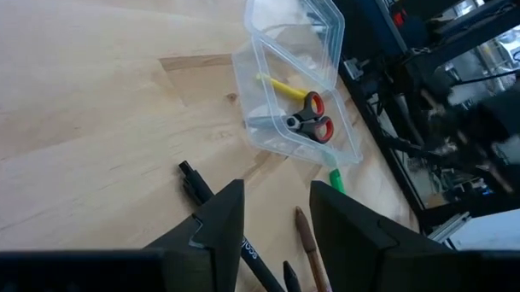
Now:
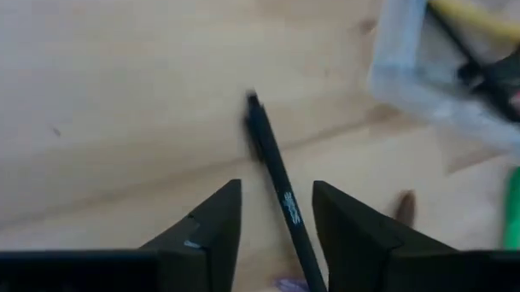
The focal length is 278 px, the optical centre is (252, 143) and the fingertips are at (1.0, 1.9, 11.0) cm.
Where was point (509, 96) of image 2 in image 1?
[314, 130]
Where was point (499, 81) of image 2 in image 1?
[306, 122]
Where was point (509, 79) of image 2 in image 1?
[310, 120]
